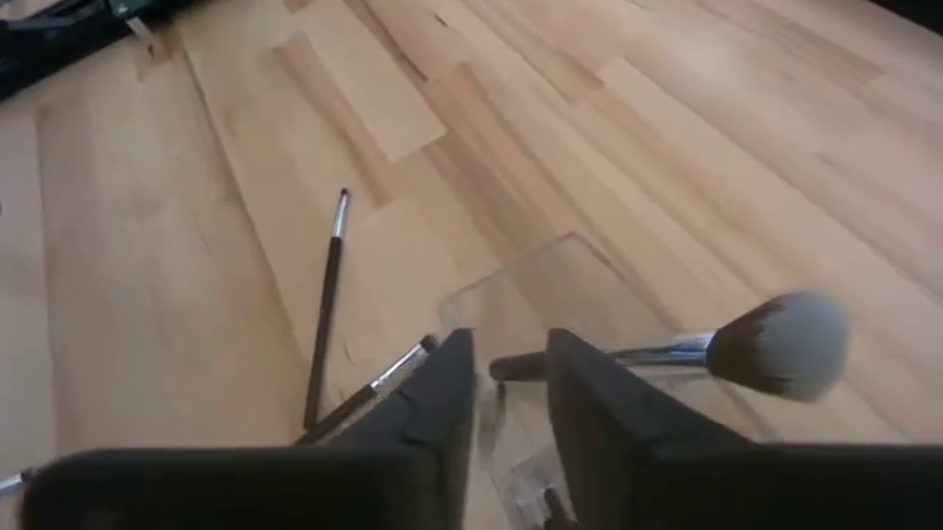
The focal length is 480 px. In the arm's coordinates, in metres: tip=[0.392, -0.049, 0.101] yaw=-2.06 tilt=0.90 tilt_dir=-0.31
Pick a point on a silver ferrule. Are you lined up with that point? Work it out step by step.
Silver ferrule: pixel (345, 196)
Spot straight below the gripper: (549, 440)
Error right in the picture ≈ -0.111 m
Error up in the picture ≈ 0.144 m
Picture right, in the arm's axes = (cos(yaw), sin(yaw)) = (cos(-2.06), sin(-2.06)) = (-0.470, -0.883)
Picture up, in the arm's axes = (-sin(yaw), cos(yaw)) = (0.883, -0.470)
Move = error right × picture right + error up × picture up = -0.111 × (-0.470, -0.883) + 0.144 × (0.883, -0.470) = (0.179, 0.030) m
Target = tip + move = (0.392, -0.049) + (0.179, 0.030) = (0.571, -0.019) m
Distance to move = √(0.179² + 0.030²) = 0.181 m
Lined up (within 0.02 m)? 0.181 ≥ 0.02, so no
